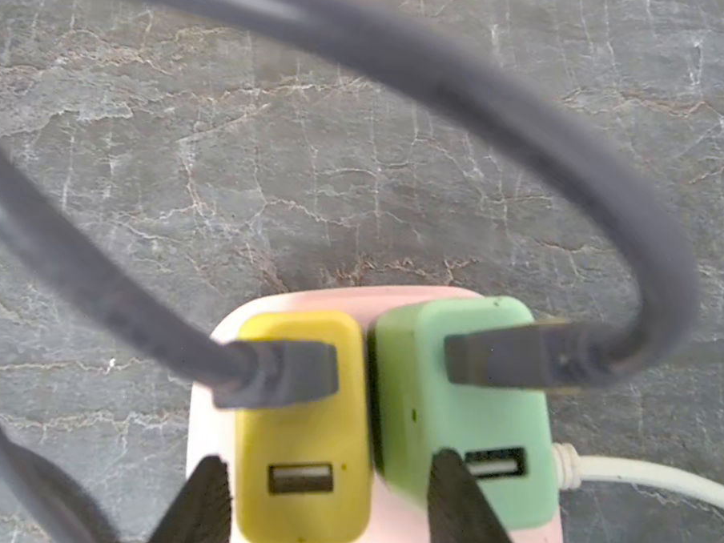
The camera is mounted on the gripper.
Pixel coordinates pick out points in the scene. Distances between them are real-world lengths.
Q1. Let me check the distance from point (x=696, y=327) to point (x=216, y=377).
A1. Around 178 mm, point to point.

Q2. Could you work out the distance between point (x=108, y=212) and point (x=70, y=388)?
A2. ~56 mm

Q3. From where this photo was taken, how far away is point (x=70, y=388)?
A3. About 177 mm from the camera.

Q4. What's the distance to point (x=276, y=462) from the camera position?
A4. It's 106 mm away.

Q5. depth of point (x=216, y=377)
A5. 70 mm, roughly.

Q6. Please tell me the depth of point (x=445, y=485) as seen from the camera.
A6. Around 91 mm.

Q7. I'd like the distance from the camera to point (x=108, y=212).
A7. The camera is 185 mm from point (x=108, y=212).

